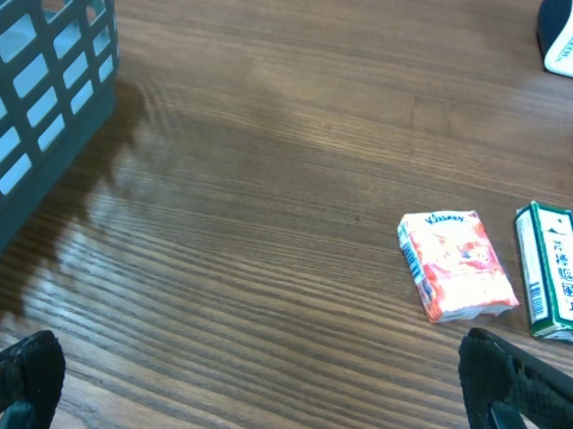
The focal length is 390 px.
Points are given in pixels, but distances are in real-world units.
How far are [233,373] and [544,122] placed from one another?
377mm

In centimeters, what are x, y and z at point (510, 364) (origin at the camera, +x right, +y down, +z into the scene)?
(4.5, 3.0, 8.0)

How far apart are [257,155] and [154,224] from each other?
3.96 inches

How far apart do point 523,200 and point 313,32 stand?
0.267 m

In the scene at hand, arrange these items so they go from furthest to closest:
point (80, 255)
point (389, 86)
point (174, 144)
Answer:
point (389, 86) > point (174, 144) > point (80, 255)

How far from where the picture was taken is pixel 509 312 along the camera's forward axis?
272mm

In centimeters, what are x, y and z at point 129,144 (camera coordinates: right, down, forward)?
(-12.7, -5.6, 30.4)

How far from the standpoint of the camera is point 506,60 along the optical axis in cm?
44.2

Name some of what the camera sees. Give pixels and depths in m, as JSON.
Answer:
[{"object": "green box", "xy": [556, 286], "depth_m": 0.258}, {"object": "red-and-white packet", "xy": [455, 265], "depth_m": 0.253}]

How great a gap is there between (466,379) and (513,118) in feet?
1.216

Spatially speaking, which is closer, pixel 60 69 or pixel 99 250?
pixel 60 69

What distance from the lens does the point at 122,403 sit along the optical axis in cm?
20.7

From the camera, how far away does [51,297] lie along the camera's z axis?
231 mm

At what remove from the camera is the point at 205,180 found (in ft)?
0.971

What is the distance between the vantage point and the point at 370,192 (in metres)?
0.312

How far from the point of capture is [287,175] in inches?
12.17

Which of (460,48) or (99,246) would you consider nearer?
(99,246)

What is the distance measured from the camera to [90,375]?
21.2 centimetres
